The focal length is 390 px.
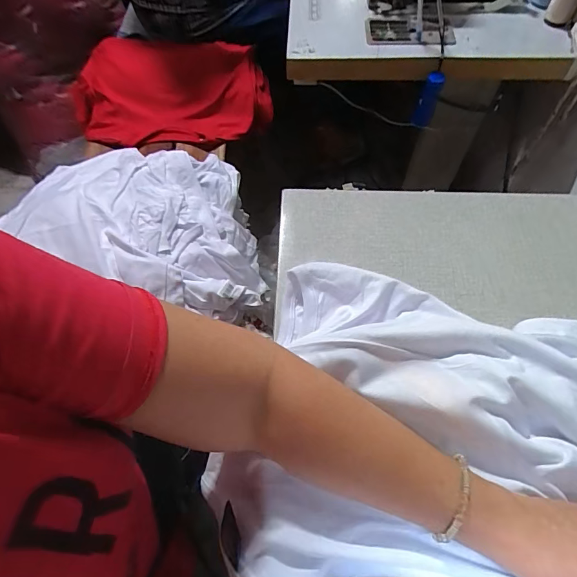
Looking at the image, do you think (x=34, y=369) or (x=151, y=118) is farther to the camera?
(x=151, y=118)

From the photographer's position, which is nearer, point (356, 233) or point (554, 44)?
point (356, 233)

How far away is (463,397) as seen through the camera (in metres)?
0.33

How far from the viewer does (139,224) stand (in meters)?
0.65

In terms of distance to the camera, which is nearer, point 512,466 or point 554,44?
point 512,466

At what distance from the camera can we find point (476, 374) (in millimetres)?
339

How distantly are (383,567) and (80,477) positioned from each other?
226 millimetres

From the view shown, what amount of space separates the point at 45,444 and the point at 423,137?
0.89 metres

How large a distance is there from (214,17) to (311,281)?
34.80 inches

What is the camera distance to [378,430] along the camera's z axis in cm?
28.1

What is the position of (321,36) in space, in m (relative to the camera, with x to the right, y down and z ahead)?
(0.066, -0.511, 0.793)

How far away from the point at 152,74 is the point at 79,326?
934mm

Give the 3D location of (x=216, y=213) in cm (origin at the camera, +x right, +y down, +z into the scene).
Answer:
(-13.4, -13.8, 72.6)

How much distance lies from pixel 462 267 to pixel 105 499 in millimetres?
399

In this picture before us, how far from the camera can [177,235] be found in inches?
26.15

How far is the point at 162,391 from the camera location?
0.853ft

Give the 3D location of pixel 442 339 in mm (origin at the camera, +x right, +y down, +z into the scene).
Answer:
(139, 46, 354)

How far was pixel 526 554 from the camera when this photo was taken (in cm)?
26.3

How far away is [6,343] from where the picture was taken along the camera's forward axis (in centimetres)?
20.0

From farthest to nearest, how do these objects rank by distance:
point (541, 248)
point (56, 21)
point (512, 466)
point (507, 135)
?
point (56, 21)
point (507, 135)
point (541, 248)
point (512, 466)

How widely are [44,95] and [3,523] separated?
139.4cm

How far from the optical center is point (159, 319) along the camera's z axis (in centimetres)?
25.1

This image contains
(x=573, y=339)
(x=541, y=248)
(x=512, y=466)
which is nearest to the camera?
(x=512, y=466)
